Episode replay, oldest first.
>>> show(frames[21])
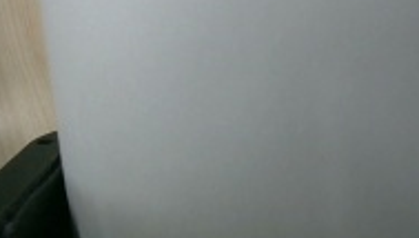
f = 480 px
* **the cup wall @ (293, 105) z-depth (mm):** 48
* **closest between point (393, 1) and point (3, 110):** point (393, 1)
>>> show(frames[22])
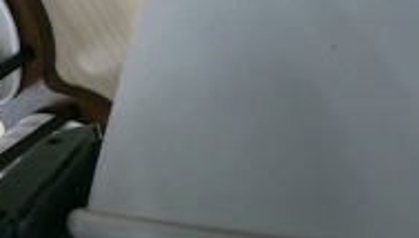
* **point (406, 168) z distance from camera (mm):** 59
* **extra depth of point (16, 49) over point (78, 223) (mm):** 175
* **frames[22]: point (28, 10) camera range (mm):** 240
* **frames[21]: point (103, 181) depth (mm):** 58
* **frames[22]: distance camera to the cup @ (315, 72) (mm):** 62
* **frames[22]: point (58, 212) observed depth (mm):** 76
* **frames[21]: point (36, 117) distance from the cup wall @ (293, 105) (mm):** 180
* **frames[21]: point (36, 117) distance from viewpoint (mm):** 208
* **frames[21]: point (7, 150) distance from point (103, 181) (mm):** 178
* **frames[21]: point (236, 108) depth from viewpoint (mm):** 48
